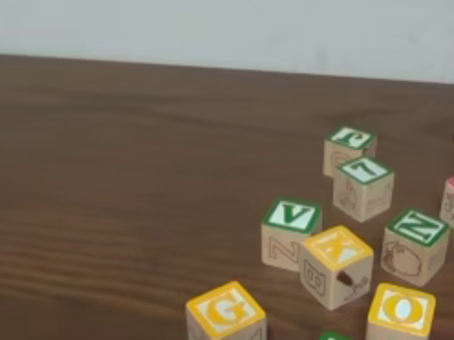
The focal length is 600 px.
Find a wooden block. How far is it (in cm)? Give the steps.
Pixel: (403, 308)
Endpoints: (368, 322), (427, 336)
Size in pixels = sqrt((427 - 368)^2 + (336 - 322)^2) = 61 px
Actual size: about 2.8 cm
Distance = focal length * actual size / size in pixels = 600 * 2.8 / 61 = 27.5 cm
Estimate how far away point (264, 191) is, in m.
0.433
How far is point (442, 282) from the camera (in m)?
0.354
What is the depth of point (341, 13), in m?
0.586
